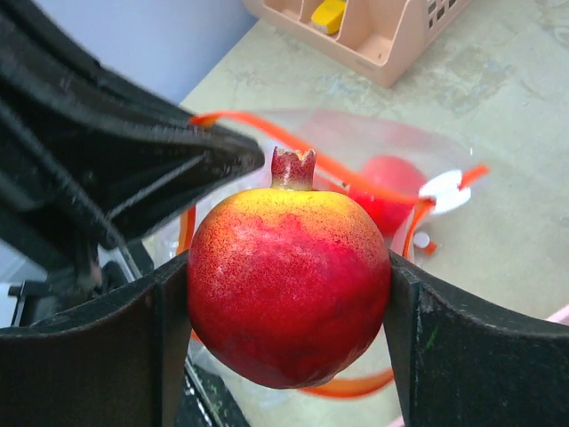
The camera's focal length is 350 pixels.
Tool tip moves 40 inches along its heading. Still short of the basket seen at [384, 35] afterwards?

no

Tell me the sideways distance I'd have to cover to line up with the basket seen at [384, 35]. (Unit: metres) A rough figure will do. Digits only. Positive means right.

0.13

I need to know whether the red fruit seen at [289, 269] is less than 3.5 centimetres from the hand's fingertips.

no

